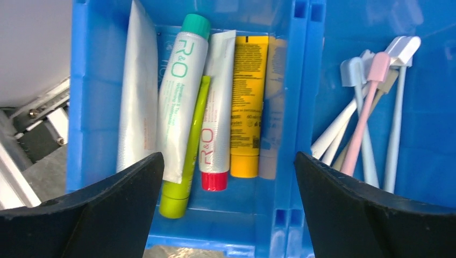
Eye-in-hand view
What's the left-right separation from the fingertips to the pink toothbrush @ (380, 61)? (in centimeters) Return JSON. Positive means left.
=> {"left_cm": -13.8}
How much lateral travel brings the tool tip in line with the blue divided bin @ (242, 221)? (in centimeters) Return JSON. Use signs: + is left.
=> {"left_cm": -1.4}
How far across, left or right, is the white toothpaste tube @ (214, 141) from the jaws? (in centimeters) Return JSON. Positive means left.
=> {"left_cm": 1.5}
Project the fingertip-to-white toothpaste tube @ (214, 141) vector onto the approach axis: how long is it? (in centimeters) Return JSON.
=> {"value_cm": 5.7}
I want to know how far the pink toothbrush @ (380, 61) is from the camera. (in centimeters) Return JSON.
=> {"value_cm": 20.9}
